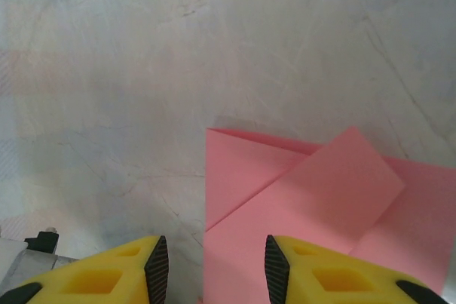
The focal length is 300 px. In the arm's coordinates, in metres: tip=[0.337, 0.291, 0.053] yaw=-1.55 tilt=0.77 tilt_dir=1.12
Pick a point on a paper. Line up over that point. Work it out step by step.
Paper: at (313, 206)
Where the gripper would land: (281, 212)
Offset right in the picture ~ 0.013 m
Offset up in the picture ~ 0.007 m
Picture right, in the arm's axes = (cos(yaw), sin(yaw)) = (cos(-1.55), sin(-1.55)) = (0.021, -1.000)
Picture up, in the arm's axes = (-sin(yaw), cos(yaw)) = (1.000, 0.021)
Move = offset right * picture right + offset up * picture up = 0.013 * (0.021, -1.000) + 0.007 * (1.000, 0.021) = (0.007, -0.013) m
New position = tip + move = (0.337, 0.291) + (0.007, -0.013) = (0.344, 0.278) m
Distance to move = sqrt(0.007**2 + (-0.013)**2) = 0.015 m
Lined up before moving (within 0.02 m)? 0.015 < 0.02, so yes
